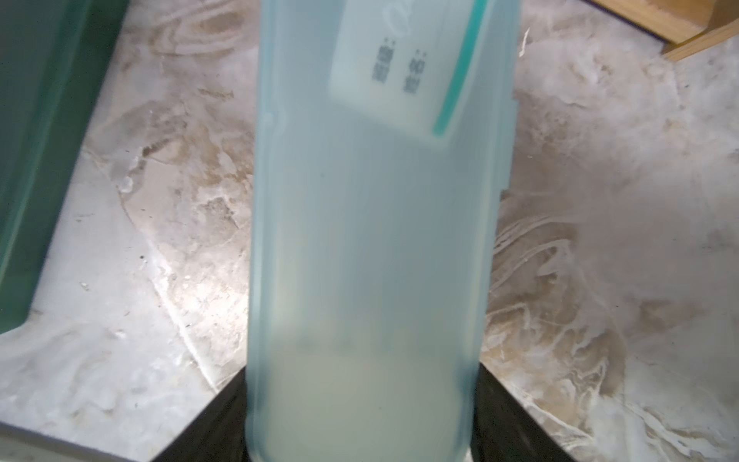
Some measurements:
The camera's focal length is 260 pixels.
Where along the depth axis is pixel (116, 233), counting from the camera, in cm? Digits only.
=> 14.3
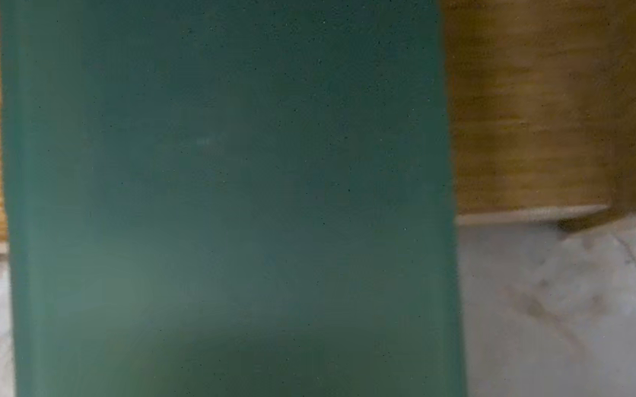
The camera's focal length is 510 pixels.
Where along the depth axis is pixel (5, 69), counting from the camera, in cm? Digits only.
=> 8.3
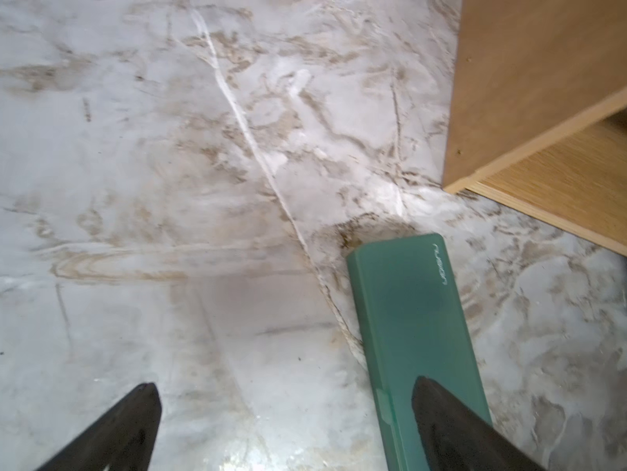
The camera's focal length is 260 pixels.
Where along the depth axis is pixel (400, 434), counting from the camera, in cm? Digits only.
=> 16.0
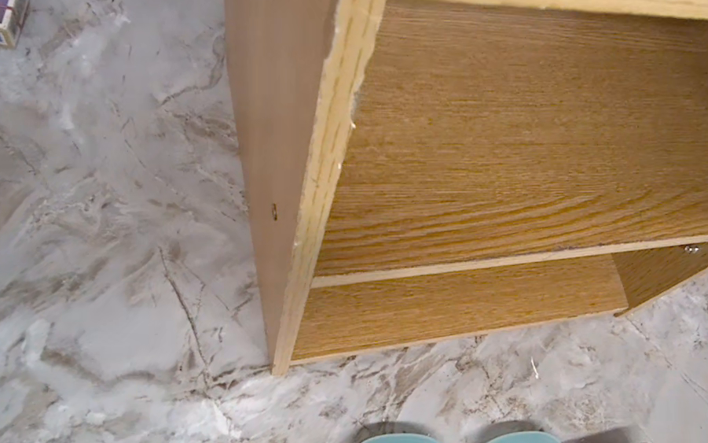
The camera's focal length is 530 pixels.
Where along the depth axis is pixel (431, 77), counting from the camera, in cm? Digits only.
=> 29.7
